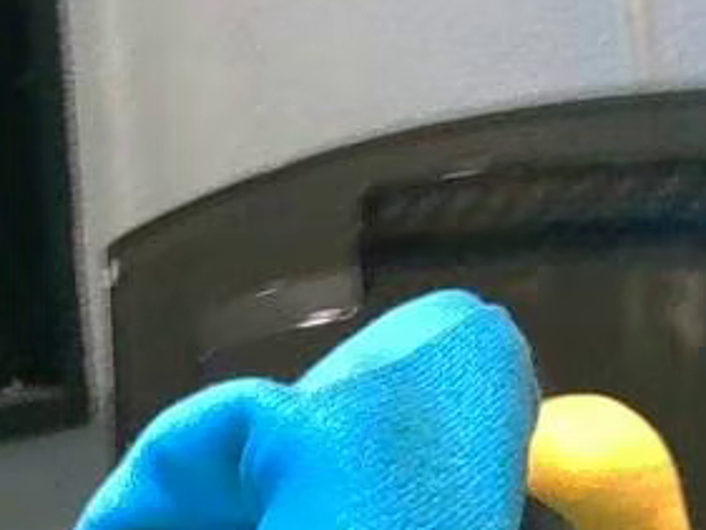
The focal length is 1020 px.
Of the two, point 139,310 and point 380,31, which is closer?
point 139,310

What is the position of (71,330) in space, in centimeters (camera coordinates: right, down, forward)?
(-18.2, 4.2, 64.9)

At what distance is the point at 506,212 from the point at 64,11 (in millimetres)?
521

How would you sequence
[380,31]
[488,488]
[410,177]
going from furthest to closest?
[380,31]
[410,177]
[488,488]

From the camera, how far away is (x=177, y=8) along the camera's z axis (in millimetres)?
712

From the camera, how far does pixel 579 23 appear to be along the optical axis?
0.54m

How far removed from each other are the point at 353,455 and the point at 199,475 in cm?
2.0

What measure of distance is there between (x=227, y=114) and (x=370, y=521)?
2.048ft

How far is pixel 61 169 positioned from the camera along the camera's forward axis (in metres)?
0.68

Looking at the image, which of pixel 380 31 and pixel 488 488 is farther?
pixel 380 31

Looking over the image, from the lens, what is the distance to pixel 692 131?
0.32 meters

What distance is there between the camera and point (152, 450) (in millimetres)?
93

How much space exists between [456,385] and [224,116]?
619 mm

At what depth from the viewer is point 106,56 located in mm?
753

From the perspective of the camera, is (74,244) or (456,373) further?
(74,244)

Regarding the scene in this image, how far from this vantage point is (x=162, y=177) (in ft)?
2.34

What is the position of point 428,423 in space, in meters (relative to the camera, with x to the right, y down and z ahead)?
(0.006, 0.012, 0.078)

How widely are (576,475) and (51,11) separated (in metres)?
0.68

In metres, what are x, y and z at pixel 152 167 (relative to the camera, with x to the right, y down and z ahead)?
(-0.141, -0.068, 0.718)

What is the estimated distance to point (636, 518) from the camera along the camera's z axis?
0.11m

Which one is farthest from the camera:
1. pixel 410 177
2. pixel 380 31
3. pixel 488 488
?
pixel 380 31

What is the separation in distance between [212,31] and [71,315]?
0.690 ft

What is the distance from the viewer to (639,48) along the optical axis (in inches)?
20.40
